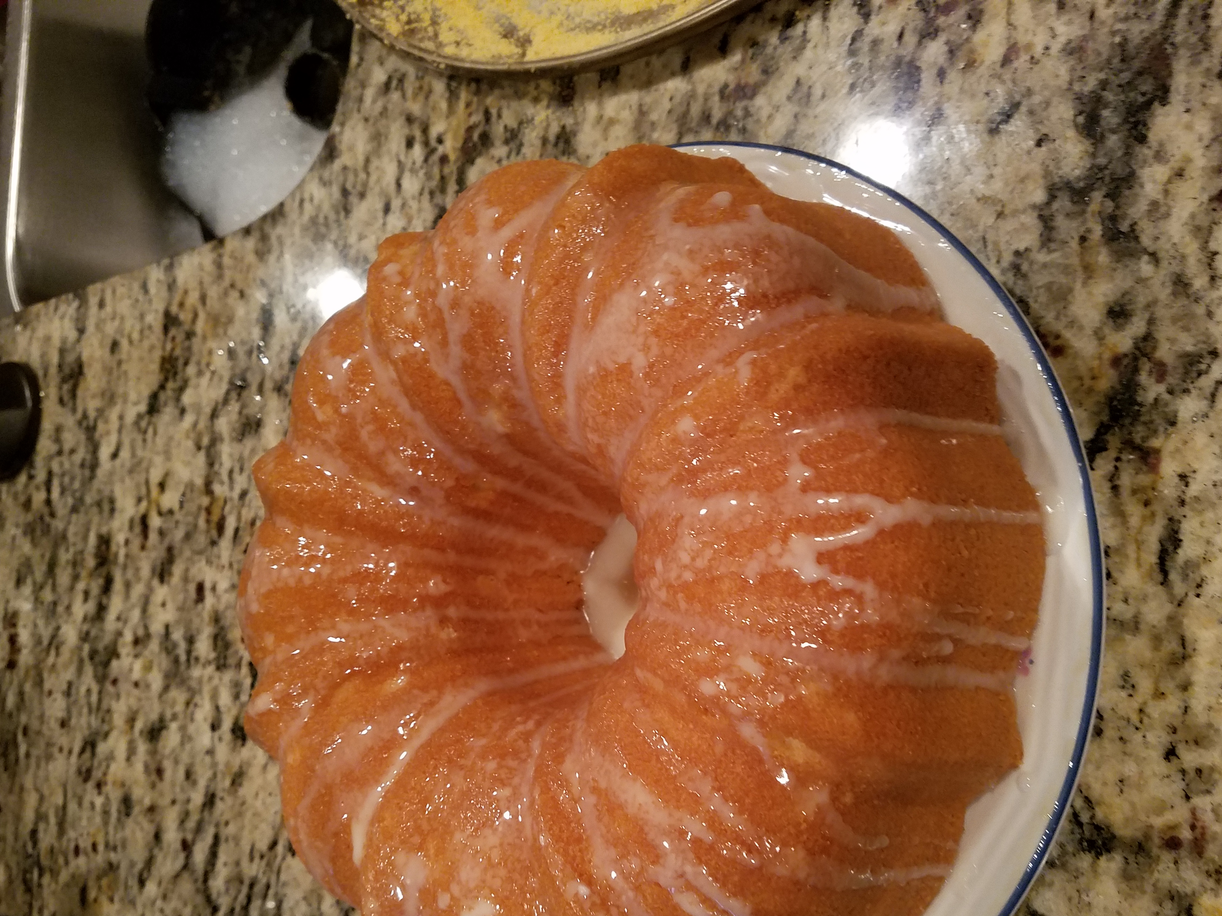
**Need to know how long the cake center hole is before moving on. Measure in mm. Roughly is fine. Leave out the unit.**
45

**Please report the distance between the lens and the golden brown cake crust. Measure in mm. Roughly is fine. Leave out the unit.**
261

